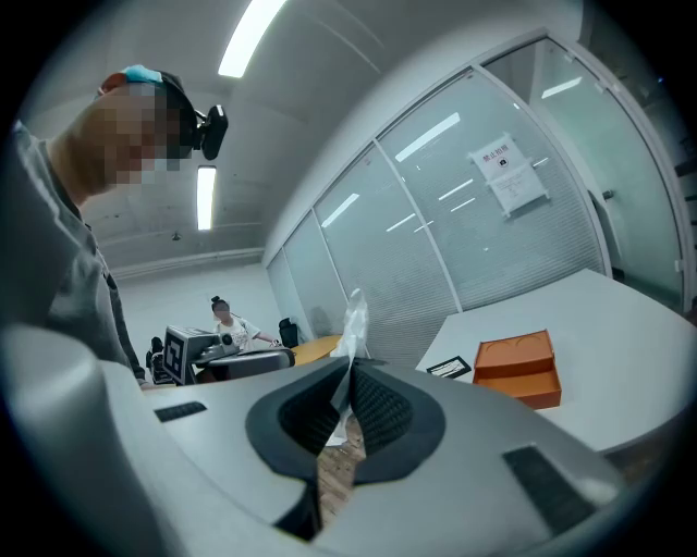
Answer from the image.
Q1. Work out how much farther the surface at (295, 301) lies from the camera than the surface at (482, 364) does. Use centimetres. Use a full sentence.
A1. From the viewpoint, the surface at (295, 301) is farther than the surface at (482, 364) by approximately 237 cm.

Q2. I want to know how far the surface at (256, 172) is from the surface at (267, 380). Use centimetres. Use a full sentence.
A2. Between the surface at (256, 172) and the surface at (267, 380), the distance is 328 cm.

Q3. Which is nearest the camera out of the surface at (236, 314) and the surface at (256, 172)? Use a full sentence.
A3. Of the surface at (236, 314) and the surface at (256, 172), the camera is closer to the surface at (256, 172).

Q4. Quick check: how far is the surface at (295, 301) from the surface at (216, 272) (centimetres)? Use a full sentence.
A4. The segment joining the surface at (295, 301) and the surface at (216, 272) has a length of 199 cm.

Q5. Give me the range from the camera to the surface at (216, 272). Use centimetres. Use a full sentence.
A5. The surface at (216, 272) has a depth from the camera of 295 cm.

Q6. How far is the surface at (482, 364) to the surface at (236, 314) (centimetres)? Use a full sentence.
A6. The actual distance between the surface at (482, 364) and the surface at (236, 314) is close to 375 cm.

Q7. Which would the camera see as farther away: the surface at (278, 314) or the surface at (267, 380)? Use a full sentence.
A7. Of the surface at (278, 314) and the surface at (267, 380), the camera is farther from the surface at (278, 314).

